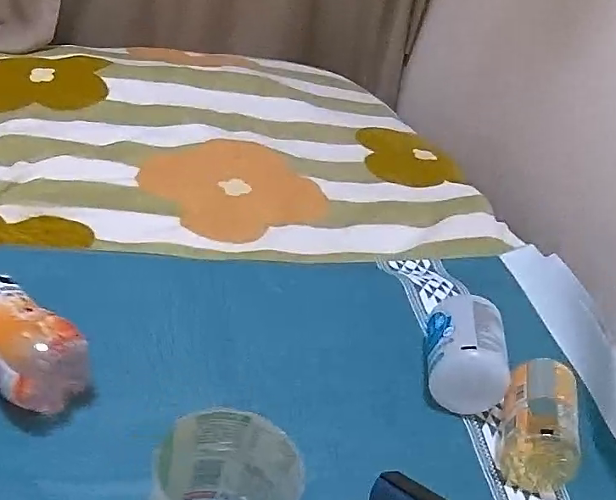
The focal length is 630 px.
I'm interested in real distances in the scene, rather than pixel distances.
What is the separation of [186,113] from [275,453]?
0.940m

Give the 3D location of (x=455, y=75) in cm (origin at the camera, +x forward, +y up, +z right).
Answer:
(143.8, 41.5, 36.0)

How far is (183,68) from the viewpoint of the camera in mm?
1255

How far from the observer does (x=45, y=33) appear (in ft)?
3.990

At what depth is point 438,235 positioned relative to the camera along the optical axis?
97.0 centimetres

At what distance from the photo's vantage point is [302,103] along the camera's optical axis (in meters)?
1.295

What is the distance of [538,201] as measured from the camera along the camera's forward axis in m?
1.206

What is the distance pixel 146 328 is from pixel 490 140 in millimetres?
1075

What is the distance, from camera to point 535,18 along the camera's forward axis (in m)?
1.179

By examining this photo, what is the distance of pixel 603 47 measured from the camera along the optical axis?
102.3 centimetres

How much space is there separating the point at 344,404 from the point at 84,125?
776 millimetres

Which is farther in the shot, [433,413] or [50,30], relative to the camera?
[50,30]

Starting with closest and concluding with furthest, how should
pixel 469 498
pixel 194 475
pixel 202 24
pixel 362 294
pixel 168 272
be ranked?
1. pixel 194 475
2. pixel 469 498
3. pixel 168 272
4. pixel 362 294
5. pixel 202 24

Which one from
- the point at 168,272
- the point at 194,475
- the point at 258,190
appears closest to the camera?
the point at 194,475

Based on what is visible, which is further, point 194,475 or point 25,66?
point 25,66

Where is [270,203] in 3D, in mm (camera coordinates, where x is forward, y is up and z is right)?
(970, 71, -57)

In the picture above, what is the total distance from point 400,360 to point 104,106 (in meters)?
0.802

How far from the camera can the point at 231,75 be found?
1.281 m

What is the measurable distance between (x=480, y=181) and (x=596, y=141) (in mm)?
347

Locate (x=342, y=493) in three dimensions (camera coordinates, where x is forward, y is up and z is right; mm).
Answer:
(374, -150, 25)

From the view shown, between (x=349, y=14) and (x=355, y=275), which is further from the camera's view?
(x=349, y=14)

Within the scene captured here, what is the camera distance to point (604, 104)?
103.5 centimetres

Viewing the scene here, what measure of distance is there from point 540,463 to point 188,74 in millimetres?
1049
